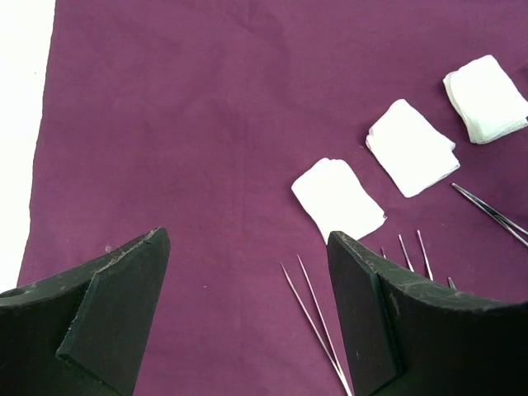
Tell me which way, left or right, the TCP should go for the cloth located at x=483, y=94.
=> Right.
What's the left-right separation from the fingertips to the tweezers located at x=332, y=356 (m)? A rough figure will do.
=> 0.07 metres to the right, roughly.
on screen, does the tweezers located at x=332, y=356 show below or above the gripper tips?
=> In the photo, the tweezers located at x=332, y=356 is below the gripper tips.
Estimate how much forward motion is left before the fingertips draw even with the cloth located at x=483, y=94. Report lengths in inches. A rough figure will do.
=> 7 inches in the pointing direction.
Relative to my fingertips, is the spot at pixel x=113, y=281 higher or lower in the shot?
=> The spot at pixel x=113, y=281 is lower in the shot.
